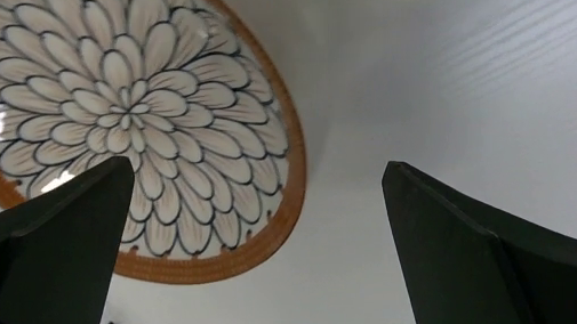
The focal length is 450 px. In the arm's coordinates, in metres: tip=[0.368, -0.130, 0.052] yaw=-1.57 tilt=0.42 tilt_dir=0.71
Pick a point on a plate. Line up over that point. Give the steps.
Plate: at (70, 50)
Going straight down, the gripper lands at: (287, 99)
Gap right in the image ~ -0.119 m
Gap up in the image ~ -0.001 m
Image right, in the arm's axes = (cos(yaw), sin(yaw)) = (cos(-1.57), sin(-1.57)) = (0.001, -1.000)
Image up, in the arm's axes = (-sin(yaw), cos(yaw)) = (1.000, 0.001)
Move = gap right * image right + gap up * image up = -0.119 * (0.001, -1.000) + (-0.001) * (1.000, 0.001) = (-0.001, 0.119) m
New position = tip + move = (0.368, -0.130) + (-0.001, 0.119) = (0.367, -0.011) m
Distance to move = sqrt((-0.001)**2 + 0.119**2) = 0.119 m
Lined up before moving (within 0.02 m)? 0.119 >= 0.02, so no
